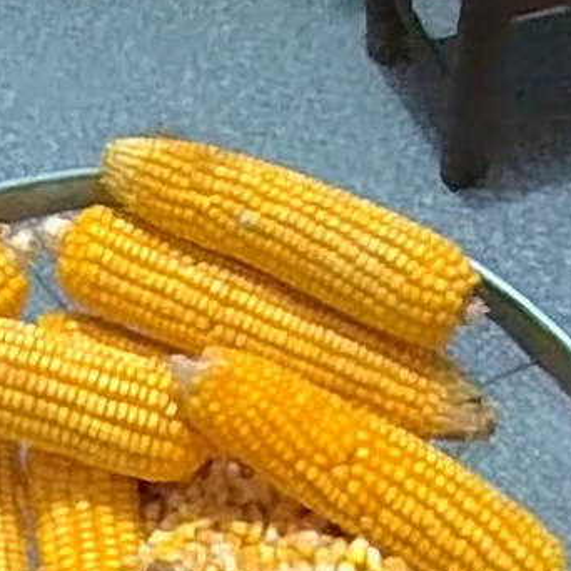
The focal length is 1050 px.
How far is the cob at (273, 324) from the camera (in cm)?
52.7
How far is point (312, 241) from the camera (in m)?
0.497
